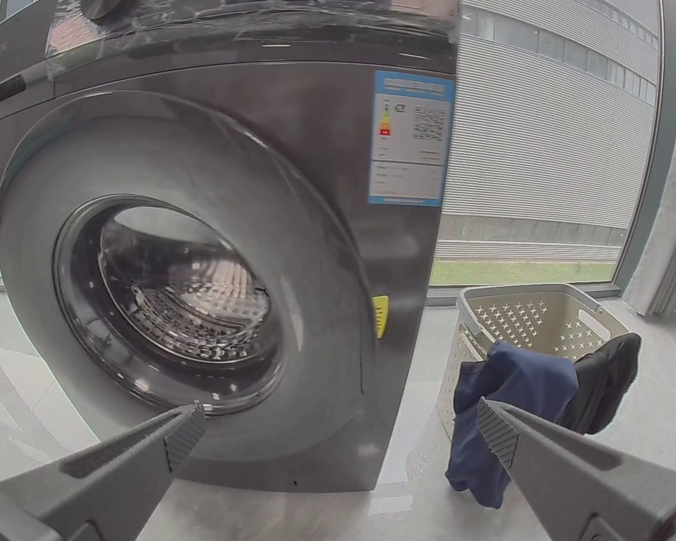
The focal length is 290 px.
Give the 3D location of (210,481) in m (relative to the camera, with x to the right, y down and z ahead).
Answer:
(-0.265, 0.444, 0.500)

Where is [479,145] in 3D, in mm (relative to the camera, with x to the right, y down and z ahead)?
(528, -463, 968)

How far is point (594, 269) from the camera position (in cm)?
127.5

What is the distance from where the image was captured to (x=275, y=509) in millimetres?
484

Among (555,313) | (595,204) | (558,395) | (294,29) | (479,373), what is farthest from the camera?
(595,204)

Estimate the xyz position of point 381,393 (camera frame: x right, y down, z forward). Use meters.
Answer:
(0.057, 0.161, 0.361)

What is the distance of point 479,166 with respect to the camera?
1.004 meters

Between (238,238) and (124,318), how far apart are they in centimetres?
30.0

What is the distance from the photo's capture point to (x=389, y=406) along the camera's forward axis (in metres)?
0.375

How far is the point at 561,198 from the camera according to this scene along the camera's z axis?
3.532ft

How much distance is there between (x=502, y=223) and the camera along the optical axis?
112.2cm

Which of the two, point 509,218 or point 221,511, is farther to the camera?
point 509,218

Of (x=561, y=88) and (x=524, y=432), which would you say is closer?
(x=524, y=432)

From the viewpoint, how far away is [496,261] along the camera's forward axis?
1.209 metres

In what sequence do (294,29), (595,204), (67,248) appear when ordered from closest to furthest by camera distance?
(294,29), (67,248), (595,204)

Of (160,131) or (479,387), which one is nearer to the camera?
(160,131)

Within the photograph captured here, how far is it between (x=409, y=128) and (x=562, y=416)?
0.598 meters

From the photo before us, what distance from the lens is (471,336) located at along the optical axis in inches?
20.75

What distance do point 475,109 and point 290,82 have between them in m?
0.990

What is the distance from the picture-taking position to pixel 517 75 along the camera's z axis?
2.768 feet

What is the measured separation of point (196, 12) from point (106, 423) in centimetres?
63.1

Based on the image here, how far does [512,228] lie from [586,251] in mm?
542

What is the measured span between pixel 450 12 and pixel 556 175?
1226 mm
